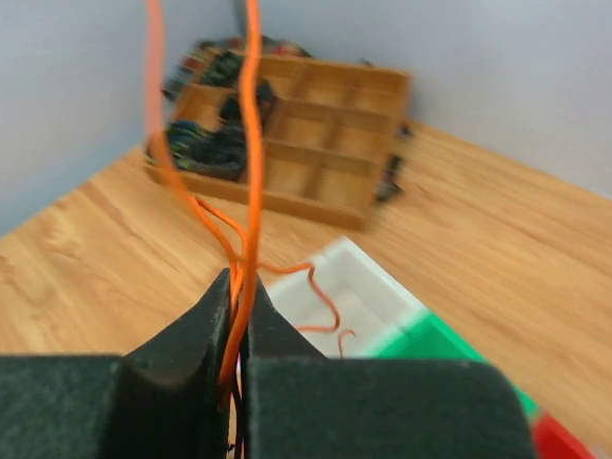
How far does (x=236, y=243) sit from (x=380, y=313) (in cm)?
21.7

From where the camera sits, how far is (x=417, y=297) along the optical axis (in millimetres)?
555

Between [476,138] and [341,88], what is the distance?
8.72 inches

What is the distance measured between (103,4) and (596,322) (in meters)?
0.778

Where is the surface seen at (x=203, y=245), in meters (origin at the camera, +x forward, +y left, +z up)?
(0.622, 0.145, -0.022)

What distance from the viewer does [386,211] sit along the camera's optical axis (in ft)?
2.108

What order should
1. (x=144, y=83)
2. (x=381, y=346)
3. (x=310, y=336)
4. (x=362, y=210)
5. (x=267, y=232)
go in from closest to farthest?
(x=381, y=346) < (x=310, y=336) < (x=362, y=210) < (x=267, y=232) < (x=144, y=83)

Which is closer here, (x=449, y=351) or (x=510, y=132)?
(x=449, y=351)

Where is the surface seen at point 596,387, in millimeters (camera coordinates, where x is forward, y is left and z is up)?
(481, -288, -158)

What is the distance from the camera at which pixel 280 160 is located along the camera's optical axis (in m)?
0.687

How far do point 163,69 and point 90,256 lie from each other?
375 millimetres

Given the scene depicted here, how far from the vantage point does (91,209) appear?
2.226 feet

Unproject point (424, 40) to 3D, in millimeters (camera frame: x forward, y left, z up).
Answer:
(660, -168, 272)

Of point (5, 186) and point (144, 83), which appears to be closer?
point (5, 186)

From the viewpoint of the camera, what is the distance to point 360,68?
70.6cm

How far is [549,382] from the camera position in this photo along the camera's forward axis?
0.485 metres

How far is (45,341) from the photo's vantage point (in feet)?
1.763

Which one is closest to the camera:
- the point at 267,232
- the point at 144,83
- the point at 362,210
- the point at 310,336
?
the point at 310,336

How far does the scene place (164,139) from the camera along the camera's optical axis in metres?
0.662

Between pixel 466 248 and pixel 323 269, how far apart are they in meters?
0.201

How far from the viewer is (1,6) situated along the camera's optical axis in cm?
54.8

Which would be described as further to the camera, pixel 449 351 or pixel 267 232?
pixel 267 232

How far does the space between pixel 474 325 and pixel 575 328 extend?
0.343ft
